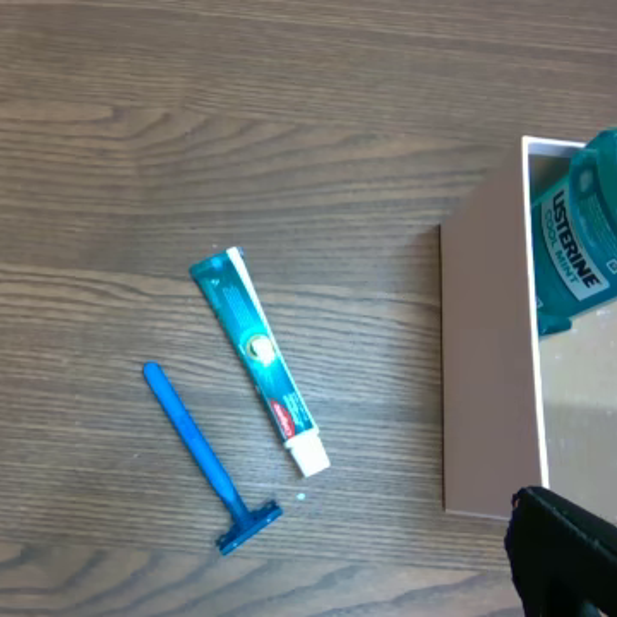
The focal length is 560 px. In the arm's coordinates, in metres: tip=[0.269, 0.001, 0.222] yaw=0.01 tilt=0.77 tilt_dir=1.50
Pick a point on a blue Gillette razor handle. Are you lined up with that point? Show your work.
Blue Gillette razor handle: at (249, 521)
Where the gripper would land, going straight down: (207, 494)
Gap right in the picture ≈ 0.023 m
Gap up in the picture ≈ -0.014 m
Picture right, in the arm's axes = (cos(yaw), sin(yaw)) = (cos(0.01), sin(0.01)) = (1.000, 0.010)
Picture up, in the arm's axes = (-sin(yaw), cos(yaw)) = (-0.010, 1.000)
Move = gap right · picture right + gap up · picture up = 0.023 · (1.000, 0.010) + (-0.014) · (-0.010, 1.000) = (0.023, -0.014) m
Target = tip + move = (0.269, 0.001) + (0.023, -0.014) = (0.292, -0.013) m
Length of the move = √(0.023² + (-0.014)²) = 0.027 m
Lined up (within 0.02 m)? 0.027 ≥ 0.02, so no
